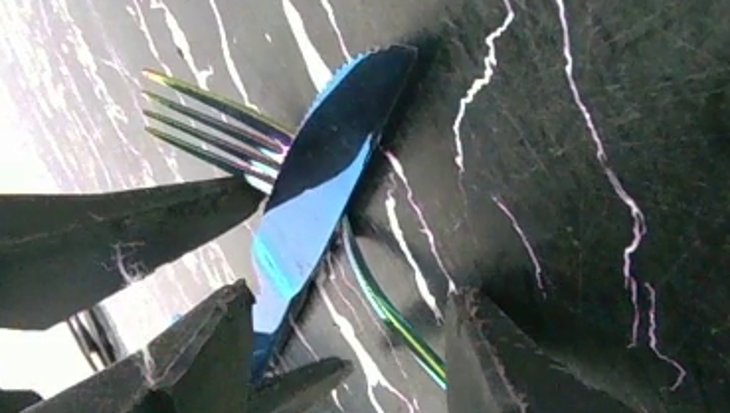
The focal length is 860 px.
Less than 0.17 m between the lens and the spot at pixel (107, 50)?
a. No
b. Yes
a. No
Tell me the distance from the viewpoint to the spot at pixel (693, 277).
a. 0.10 m
b. 0.02 m
c. 0.01 m
d. 0.05 m
a. 0.10 m
which one closer to camera, the spot at pixel (323, 311) or the spot at pixel (699, 143)?
a. the spot at pixel (323, 311)
b. the spot at pixel (699, 143)
b. the spot at pixel (699, 143)
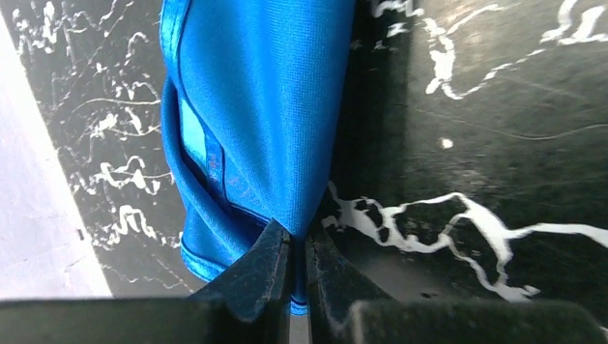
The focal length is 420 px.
Less than 0.05 m between the lens and the spot at pixel (438, 129)?
a. No
b. Yes
a. No
Tell me the distance from the viewpoint to the spot at pixel (307, 191).
a. 0.12 m
b. 0.07 m
a. 0.12 m
which one closer to camera, the spot at pixel (14, 48) or the spot at pixel (532, 47)?
a. the spot at pixel (532, 47)
b. the spot at pixel (14, 48)
a. the spot at pixel (532, 47)
